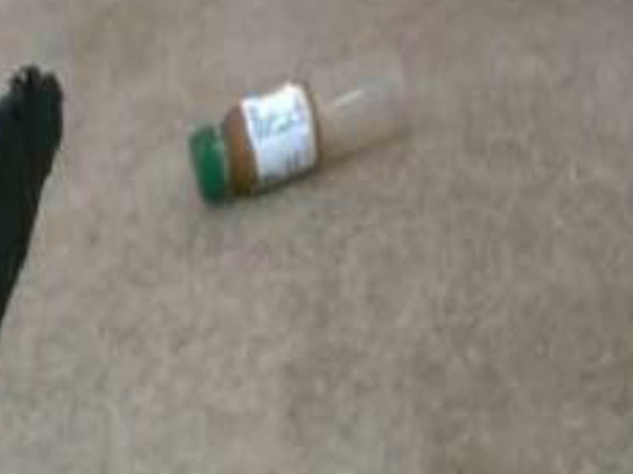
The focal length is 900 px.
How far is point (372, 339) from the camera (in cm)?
55.4
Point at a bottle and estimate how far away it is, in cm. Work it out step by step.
Pixel: (304, 126)
Opposite edges: (193, 168), (404, 87)
Size in pixels = sqrt((404 - 193)^2 + (168 - 87)^2) = 226 px
Physical size ≈ 16.7 cm
Depth = focal length * physical size / size in pixels = 900 * 16.7 / 226 = 66.5 cm
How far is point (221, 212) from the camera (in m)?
0.66
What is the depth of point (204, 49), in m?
0.84
